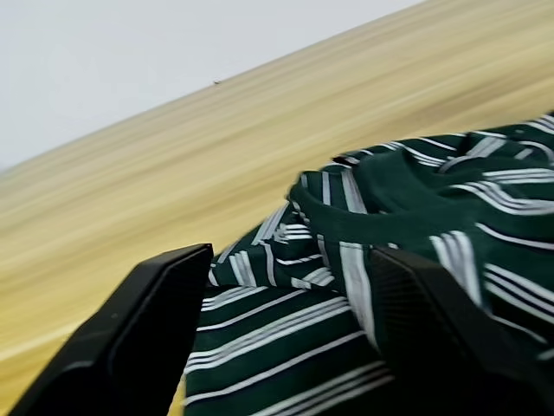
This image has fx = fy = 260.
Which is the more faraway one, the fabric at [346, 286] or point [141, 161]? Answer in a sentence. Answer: Point [141, 161], it's more distant.
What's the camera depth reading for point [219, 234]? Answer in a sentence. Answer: The depth is 9.1 in.
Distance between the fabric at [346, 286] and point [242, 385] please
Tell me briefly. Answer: About 2.8 in.
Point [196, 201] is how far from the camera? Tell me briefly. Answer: Roughly 11.2 in from the viewpoint.
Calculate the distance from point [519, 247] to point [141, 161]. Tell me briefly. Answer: About 18.9 in.
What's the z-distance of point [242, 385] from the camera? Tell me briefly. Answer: About 5.1 in.
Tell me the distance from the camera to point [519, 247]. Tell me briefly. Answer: Around 4.8 in.
